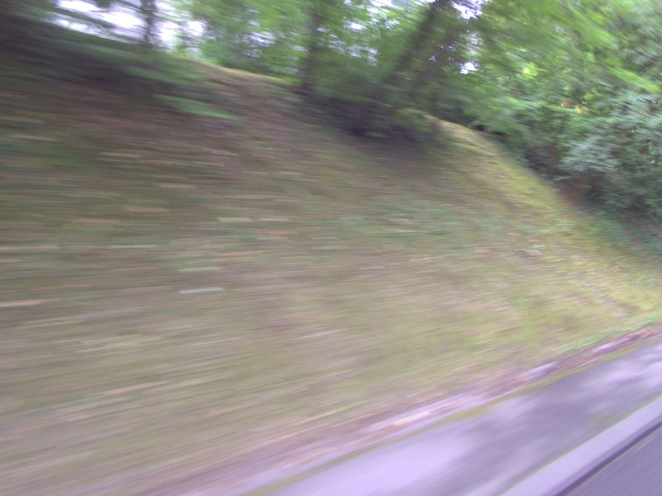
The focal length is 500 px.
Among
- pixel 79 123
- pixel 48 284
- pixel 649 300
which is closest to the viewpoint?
pixel 48 284

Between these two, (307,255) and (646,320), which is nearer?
(307,255)

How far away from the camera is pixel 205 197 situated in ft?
17.6

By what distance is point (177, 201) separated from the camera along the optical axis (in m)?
5.08

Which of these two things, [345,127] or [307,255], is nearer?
[307,255]

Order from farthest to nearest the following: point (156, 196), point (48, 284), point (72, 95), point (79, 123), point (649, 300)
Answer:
point (649, 300)
point (72, 95)
point (79, 123)
point (156, 196)
point (48, 284)

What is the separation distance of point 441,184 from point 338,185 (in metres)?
2.58

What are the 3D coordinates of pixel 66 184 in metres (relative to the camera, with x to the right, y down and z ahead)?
(-2.42, -0.56, 4.64)

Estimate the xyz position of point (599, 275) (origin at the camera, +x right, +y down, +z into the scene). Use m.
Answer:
(4.64, 0.45, 8.36)

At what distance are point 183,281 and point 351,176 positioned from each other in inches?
146

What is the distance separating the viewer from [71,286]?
3.76 metres

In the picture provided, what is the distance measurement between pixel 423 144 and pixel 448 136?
57.9 inches

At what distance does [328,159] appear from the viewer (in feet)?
24.7

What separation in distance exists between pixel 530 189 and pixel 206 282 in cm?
883

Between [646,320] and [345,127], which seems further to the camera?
[345,127]

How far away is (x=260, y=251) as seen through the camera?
5.00 m

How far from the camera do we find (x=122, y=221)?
452cm

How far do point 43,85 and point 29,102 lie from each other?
0.51m

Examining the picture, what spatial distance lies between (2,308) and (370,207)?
14.6 ft

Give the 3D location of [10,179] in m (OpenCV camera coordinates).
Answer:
(-2.79, -0.58, 4.43)

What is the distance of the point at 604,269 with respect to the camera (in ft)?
28.7

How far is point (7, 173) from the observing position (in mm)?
4483

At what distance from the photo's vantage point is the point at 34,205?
424 centimetres
